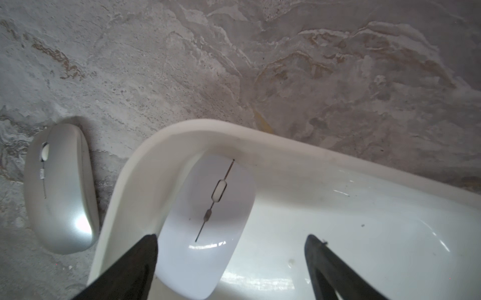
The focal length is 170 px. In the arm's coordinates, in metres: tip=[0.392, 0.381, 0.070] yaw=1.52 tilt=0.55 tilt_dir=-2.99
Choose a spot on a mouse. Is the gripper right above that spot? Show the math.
Mouse: at (208, 220)
Spot straight below the gripper: (236, 225)
Error right in the picture: about -0.020 m
Error up in the picture: about 0.003 m
Picture right, in the arm's axes = (cos(yaw), sin(yaw)) = (cos(1.52), sin(1.52)) = (0.051, 0.999)
Picture up, in the arm's axes = (-sin(yaw), cos(yaw)) = (-0.999, 0.051)
Move = error right * picture right + error up * picture up = -0.020 * (0.051, 0.999) + 0.003 * (-0.999, 0.051) = (-0.004, -0.020) m
Goal = tip + move = (0.392, 0.381) + (-0.004, -0.020) = (0.388, 0.361) m
Distance to move = sqrt((-0.004)^2 + (-0.020)^2) = 0.02040 m
Lined up (within 0.02 m)? 0.02040 >= 0.02, so no
